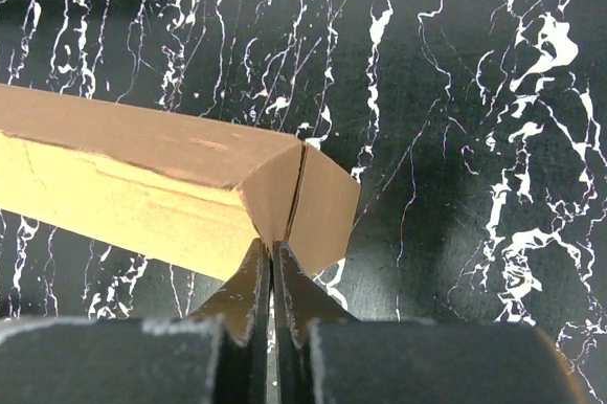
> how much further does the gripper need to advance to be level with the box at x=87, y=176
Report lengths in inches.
1.6 in.
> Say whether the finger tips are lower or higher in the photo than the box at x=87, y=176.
Lower.
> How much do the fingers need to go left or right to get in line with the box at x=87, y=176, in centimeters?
Left: 8.2 cm.
